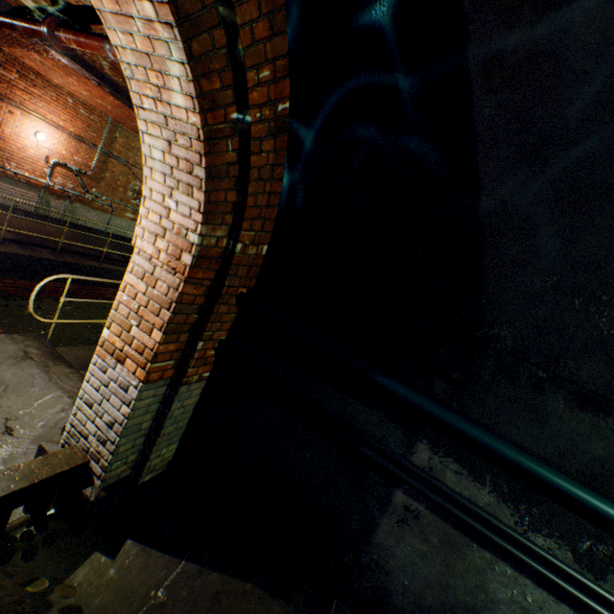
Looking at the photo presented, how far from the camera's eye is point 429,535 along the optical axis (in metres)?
2.37

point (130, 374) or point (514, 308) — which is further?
point (130, 374)

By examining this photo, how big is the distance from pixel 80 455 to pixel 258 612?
6.75 feet

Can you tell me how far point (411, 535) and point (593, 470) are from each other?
4.41ft

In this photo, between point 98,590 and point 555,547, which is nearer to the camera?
point 555,547

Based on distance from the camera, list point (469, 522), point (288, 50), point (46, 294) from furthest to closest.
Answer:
point (46, 294)
point (469, 522)
point (288, 50)

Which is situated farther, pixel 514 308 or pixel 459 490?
pixel 459 490

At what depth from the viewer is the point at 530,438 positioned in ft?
6.95

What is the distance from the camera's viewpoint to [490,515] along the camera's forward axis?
7.02 ft

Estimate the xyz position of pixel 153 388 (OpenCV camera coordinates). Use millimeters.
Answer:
(-1365, 723, 2738)

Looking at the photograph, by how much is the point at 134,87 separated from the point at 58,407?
3.53m

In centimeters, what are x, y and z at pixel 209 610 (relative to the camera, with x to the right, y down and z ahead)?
(-80, 248, 251)

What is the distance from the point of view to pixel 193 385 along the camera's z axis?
296cm

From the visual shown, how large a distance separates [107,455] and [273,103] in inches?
126

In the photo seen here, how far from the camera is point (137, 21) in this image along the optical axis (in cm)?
169

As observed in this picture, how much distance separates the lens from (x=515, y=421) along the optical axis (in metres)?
2.15

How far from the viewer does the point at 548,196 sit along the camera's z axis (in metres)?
1.70

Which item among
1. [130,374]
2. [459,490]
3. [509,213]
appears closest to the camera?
[509,213]

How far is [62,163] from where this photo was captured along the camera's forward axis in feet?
31.5

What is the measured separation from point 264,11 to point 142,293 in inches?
84.8

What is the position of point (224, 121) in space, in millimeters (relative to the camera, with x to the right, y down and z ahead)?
(-546, -1235, 2043)

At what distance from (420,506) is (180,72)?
339 cm

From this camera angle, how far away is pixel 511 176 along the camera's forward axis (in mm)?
1742
